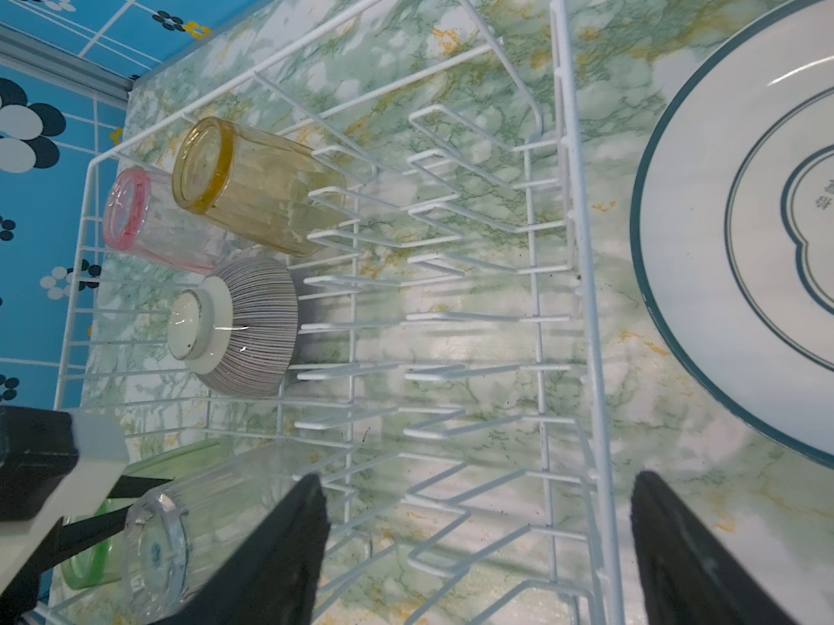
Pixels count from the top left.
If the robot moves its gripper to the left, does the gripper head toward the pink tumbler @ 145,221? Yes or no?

Yes

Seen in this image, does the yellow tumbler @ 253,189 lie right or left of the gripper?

Left

